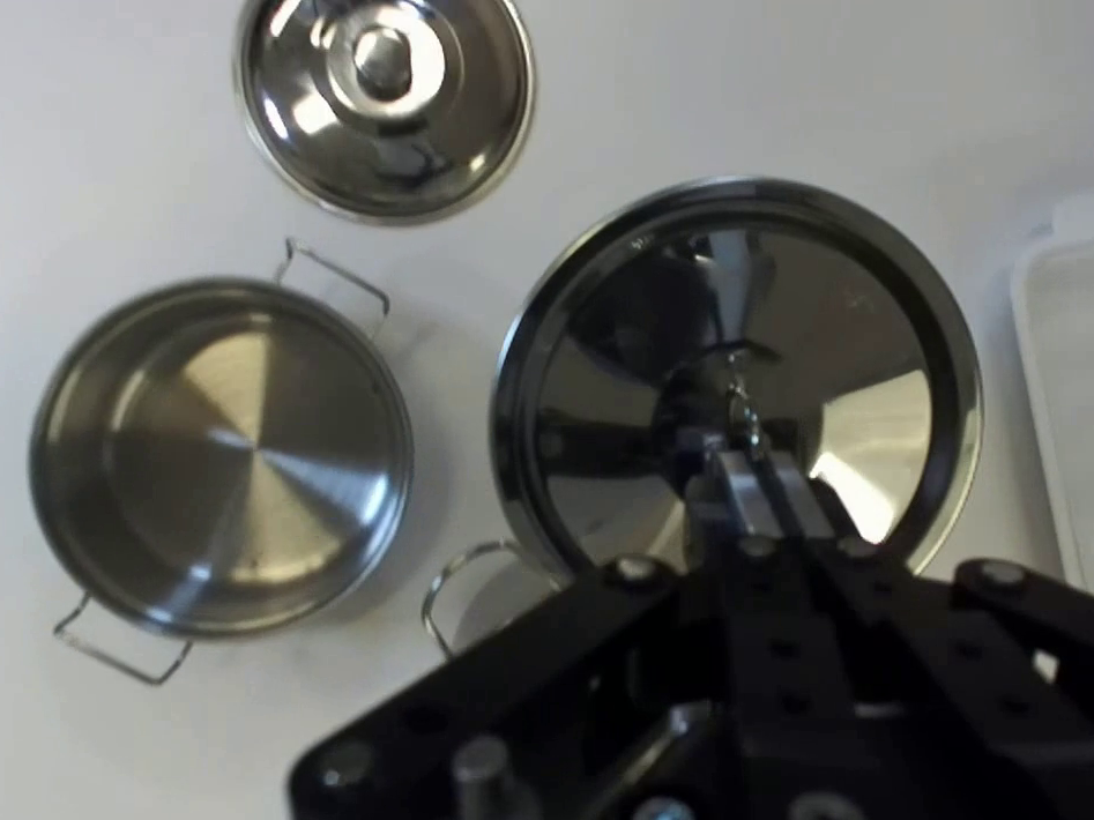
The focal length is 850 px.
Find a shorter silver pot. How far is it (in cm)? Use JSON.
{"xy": [225, 462], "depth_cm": 25.7}
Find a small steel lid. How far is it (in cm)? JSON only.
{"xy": [614, 369], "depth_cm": 17.2}
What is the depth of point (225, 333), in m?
0.24
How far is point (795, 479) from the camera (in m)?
0.15
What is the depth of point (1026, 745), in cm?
8.3
